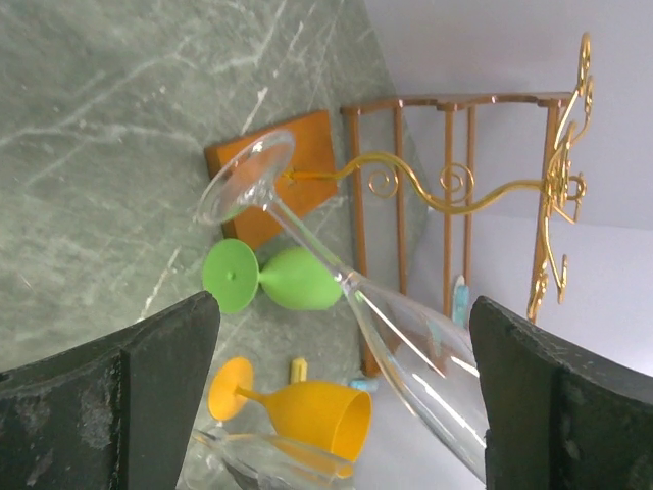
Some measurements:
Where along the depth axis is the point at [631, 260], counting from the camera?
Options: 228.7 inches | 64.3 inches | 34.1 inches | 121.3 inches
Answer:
34.1 inches
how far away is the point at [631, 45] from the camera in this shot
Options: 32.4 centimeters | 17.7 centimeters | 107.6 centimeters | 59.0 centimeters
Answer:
59.0 centimeters
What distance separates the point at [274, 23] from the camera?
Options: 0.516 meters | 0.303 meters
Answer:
0.516 meters
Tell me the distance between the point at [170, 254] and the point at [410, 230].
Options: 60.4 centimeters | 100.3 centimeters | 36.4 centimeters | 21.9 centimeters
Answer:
60.4 centimeters
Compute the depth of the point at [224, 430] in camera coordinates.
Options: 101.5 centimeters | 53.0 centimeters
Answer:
53.0 centimeters
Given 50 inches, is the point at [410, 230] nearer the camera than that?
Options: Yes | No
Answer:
Yes
